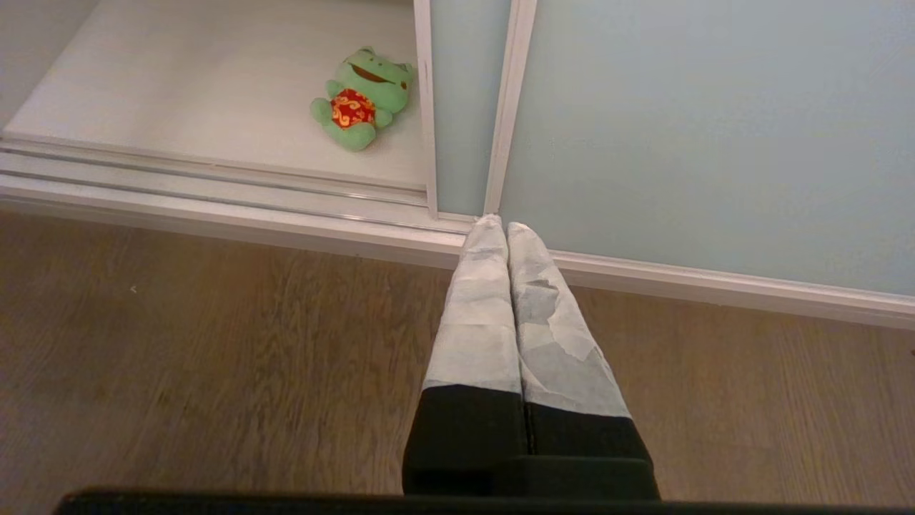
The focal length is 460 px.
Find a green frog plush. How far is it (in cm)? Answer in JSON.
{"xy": [369, 86], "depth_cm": 73.0}
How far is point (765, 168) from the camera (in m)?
0.487
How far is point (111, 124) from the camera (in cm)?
77.4
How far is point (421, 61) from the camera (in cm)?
45.7
